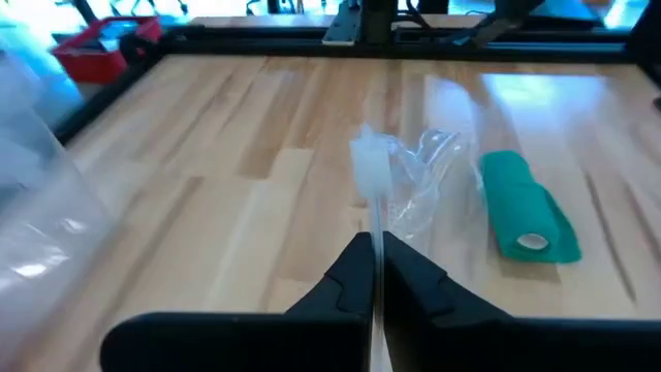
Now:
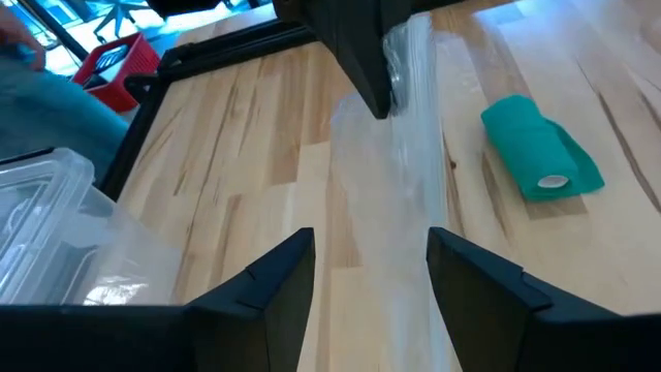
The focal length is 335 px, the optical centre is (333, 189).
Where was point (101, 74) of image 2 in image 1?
[102, 42]
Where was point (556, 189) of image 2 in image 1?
[533, 251]
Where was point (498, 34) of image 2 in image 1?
[501, 98]
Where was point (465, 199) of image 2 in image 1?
[438, 240]
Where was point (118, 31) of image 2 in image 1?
[135, 9]
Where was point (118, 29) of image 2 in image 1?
[135, 7]
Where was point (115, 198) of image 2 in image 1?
[63, 143]
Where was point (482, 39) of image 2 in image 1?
[486, 98]
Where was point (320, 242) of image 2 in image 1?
[274, 246]
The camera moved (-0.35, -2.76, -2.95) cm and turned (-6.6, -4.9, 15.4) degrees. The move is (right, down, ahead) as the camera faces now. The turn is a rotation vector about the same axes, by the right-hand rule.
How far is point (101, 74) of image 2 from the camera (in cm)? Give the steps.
Match in image 1: (102, 42)
Lens distortion: small
Corrected for the turn = (102, 42) rotated by (6.6, 4.9, -15.4) degrees = (98, 68)
Disparity in y = 68 − 74 = -6 px, too small to triangulate
Estimated depth ≈ 209.9 cm
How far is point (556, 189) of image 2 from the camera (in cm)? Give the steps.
Match in image 1: (533, 251)
Lens distortion: small
Corrected for the turn = (533, 251) rotated by (6.6, 4.9, -15.4) degrees = (577, 153)
Disparity in y = 153 − 189 = -36 px
Pixels from centre = 153 − 189 = -36 px
Depth = (focal length × move down − pixels from centre × move ahead) / disparity = (335 × (-2.76) − (-36) × (-2.95)) / (-36) = (-924.6 − 106.2) / (-36) = -1030.8 / (-36) = 28.6 cm
